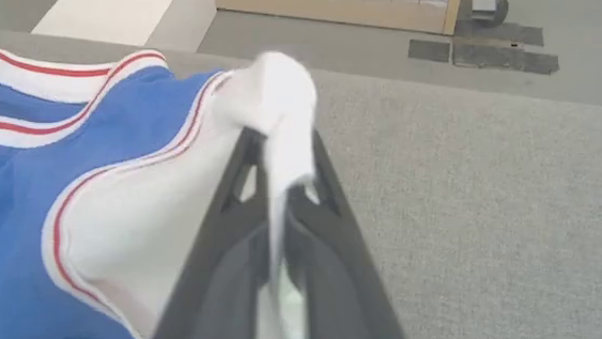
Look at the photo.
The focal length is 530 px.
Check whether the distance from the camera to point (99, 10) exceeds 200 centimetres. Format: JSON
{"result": false}
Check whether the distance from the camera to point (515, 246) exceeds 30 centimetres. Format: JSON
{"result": true}
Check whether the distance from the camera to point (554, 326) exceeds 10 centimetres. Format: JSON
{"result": true}
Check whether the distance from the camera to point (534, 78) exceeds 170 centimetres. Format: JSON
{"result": false}
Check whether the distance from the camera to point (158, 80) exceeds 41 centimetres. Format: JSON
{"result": false}
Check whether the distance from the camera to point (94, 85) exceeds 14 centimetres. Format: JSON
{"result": true}
